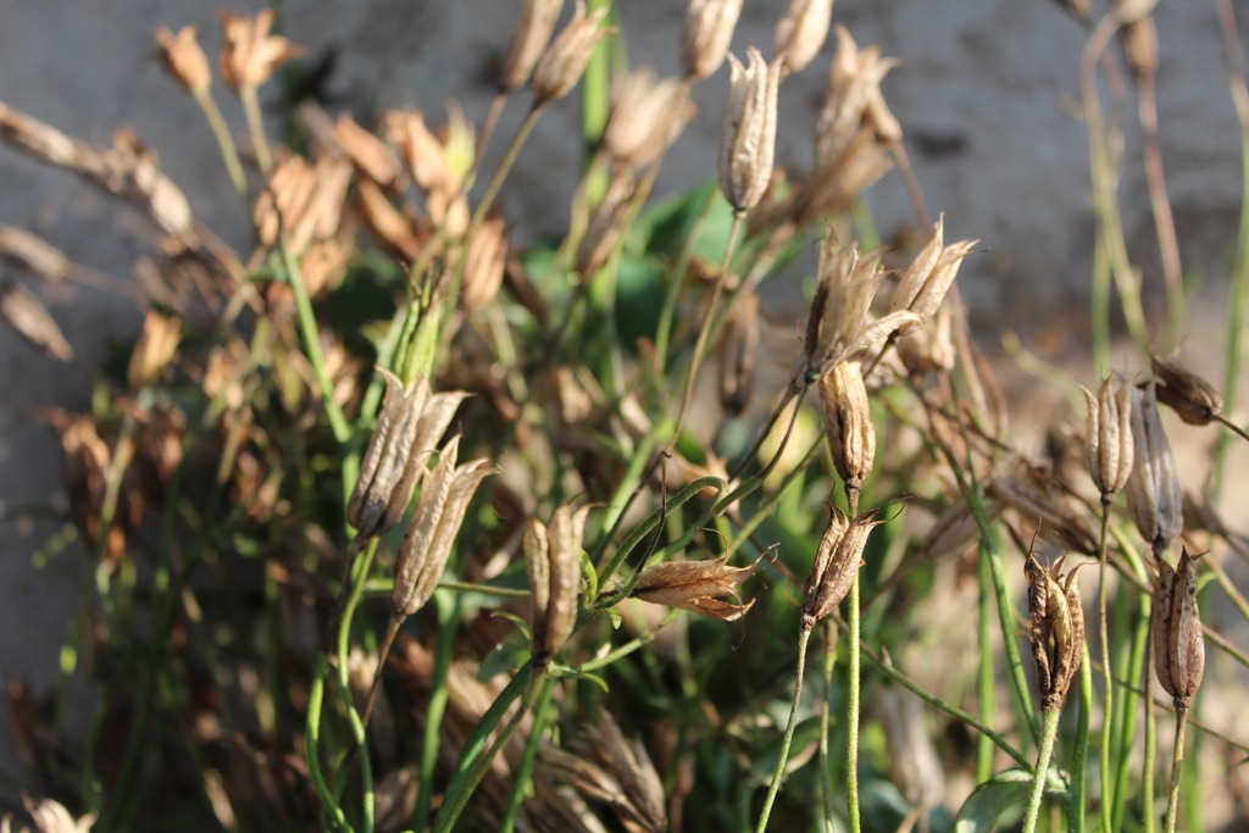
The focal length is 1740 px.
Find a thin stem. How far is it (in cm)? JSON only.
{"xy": [222, 139], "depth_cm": 25.7}
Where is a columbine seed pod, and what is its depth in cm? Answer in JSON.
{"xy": [434, 527], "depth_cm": 19.2}
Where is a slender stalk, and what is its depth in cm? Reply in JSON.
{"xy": [256, 126], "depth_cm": 26.1}
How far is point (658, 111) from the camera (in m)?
0.263
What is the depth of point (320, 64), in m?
0.350
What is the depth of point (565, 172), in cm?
34.9
